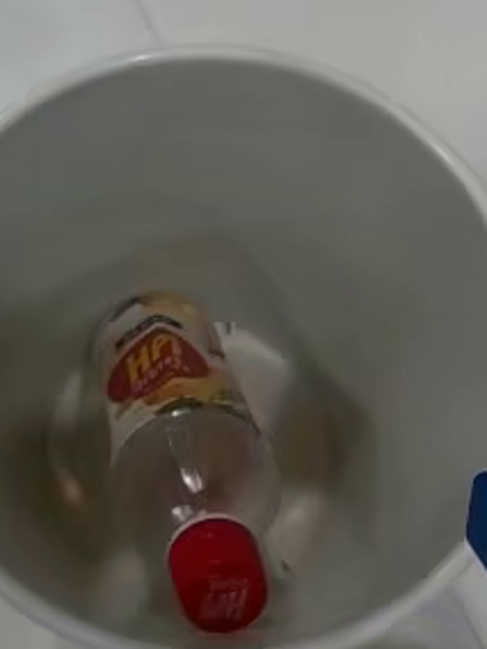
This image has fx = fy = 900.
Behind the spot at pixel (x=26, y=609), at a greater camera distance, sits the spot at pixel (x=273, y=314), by 21.9 centimetres.
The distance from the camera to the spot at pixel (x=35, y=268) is 38.1 centimetres.
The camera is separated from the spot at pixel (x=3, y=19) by 58.2 centimetres.
